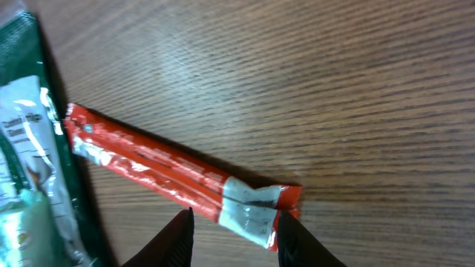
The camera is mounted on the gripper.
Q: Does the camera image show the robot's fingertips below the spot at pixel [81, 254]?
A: No
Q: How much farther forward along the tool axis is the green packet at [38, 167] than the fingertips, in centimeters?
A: About 6.7 cm
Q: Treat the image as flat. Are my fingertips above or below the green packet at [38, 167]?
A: Below
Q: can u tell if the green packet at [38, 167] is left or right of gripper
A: Left
